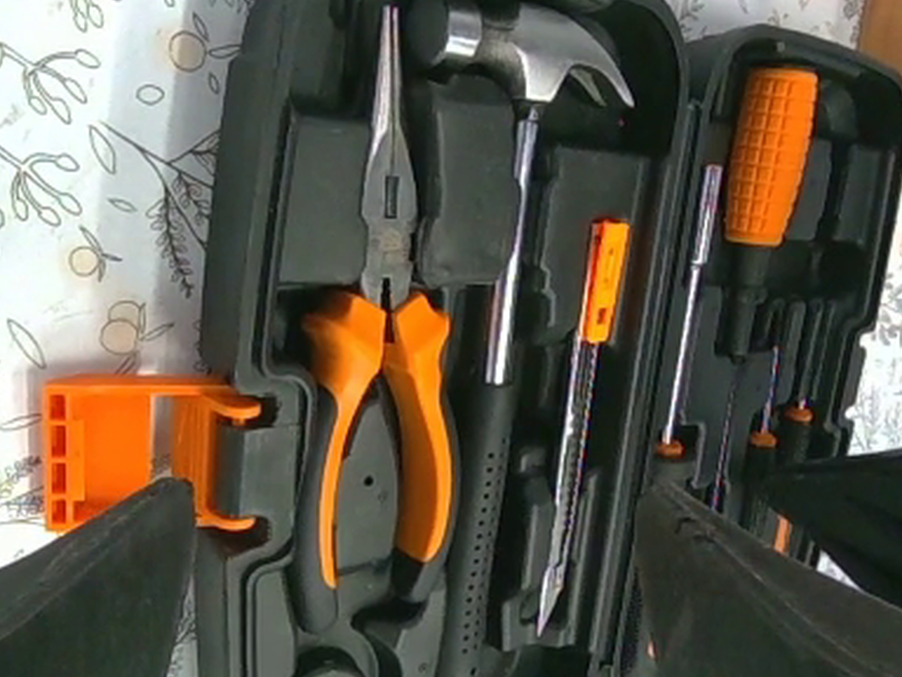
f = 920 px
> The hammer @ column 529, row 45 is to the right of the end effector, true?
Yes
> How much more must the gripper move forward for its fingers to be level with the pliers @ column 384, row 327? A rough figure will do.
Roughly 8 cm
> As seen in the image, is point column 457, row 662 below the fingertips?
Yes
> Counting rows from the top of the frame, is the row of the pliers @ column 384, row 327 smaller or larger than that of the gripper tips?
Smaller
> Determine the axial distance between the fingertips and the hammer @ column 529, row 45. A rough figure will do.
Roughly 14 cm
